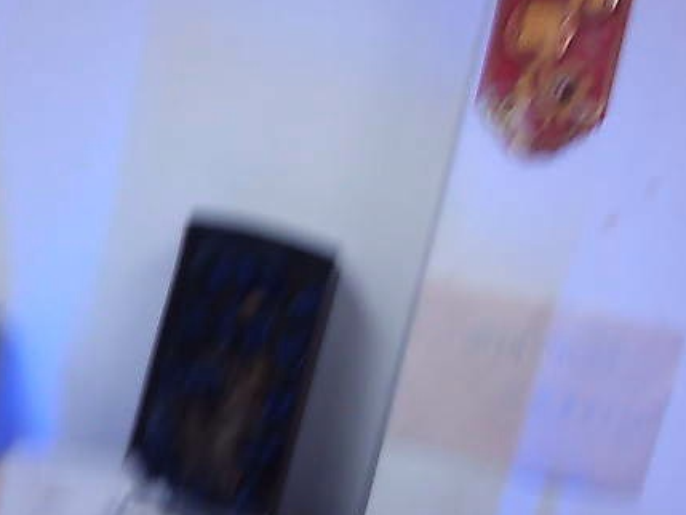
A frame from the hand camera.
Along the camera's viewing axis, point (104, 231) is 109.2 cm out.
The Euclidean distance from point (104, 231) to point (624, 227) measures 72.2 cm.
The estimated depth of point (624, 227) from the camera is 84.1 cm.
